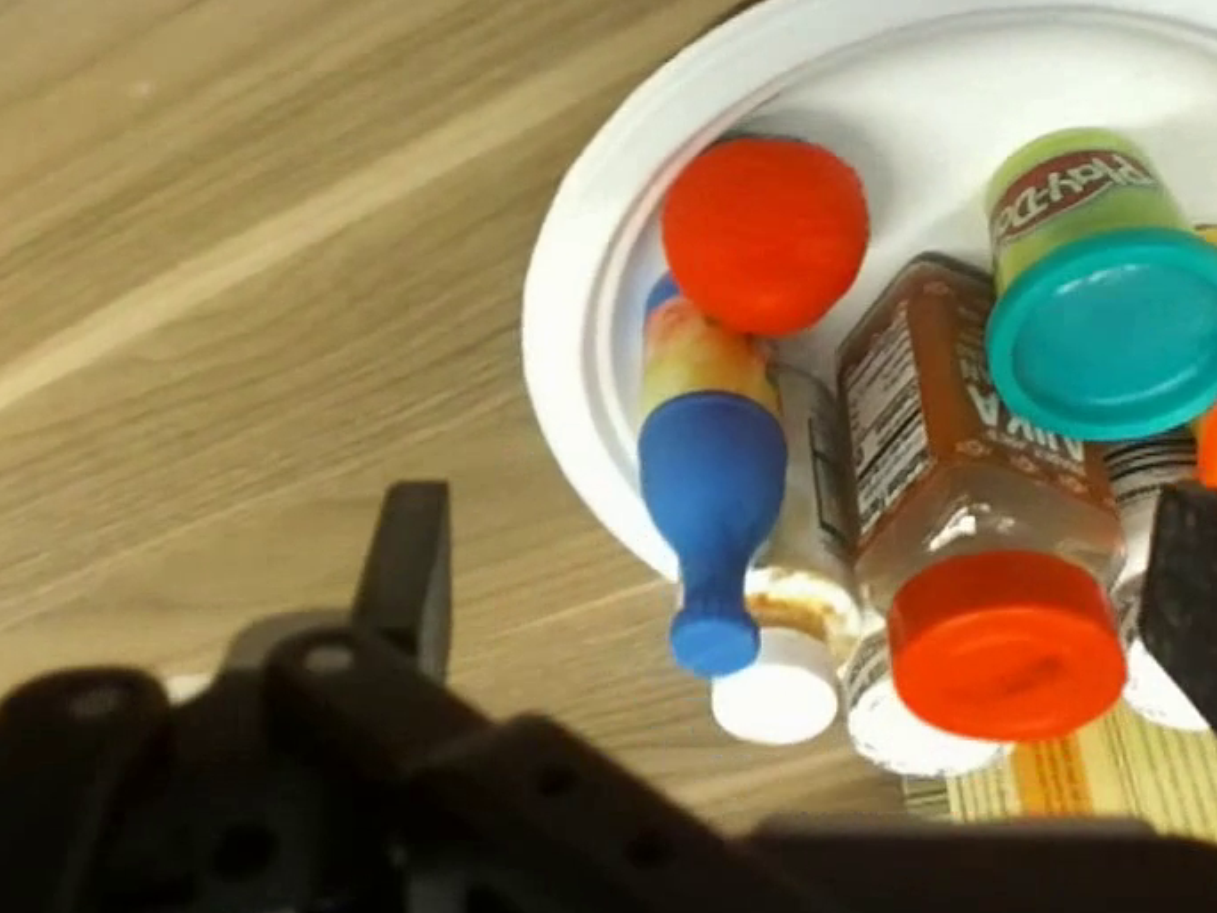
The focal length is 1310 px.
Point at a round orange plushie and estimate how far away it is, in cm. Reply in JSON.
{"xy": [764, 237], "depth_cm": 27.0}
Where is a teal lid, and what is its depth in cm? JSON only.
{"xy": [1123, 333], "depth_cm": 25.0}
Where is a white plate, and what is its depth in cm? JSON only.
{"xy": [1194, 82], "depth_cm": 27.6}
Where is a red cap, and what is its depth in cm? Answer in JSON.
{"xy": [1006, 646], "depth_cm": 24.0}
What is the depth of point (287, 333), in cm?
35.6
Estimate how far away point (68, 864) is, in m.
0.088
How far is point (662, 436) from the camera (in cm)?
27.7
